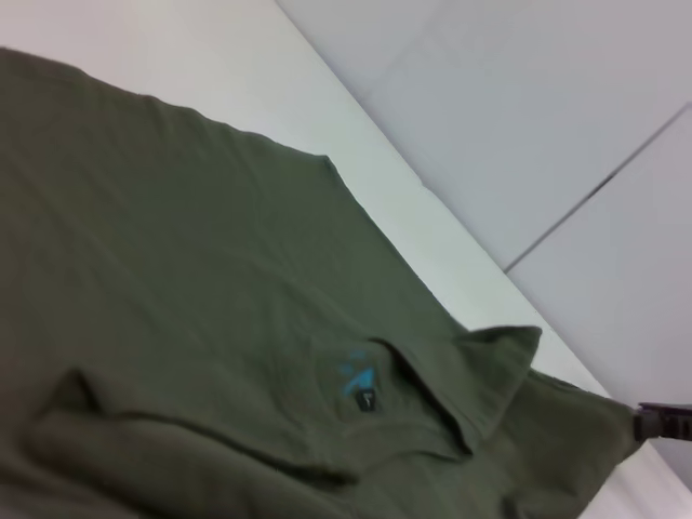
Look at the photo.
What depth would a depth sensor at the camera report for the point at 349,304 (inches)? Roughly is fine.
The camera is 20in from the point at 349,304.

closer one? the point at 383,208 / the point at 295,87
It looks like the point at 383,208 is nearer.

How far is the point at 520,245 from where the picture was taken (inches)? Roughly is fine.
Roughly 38in.

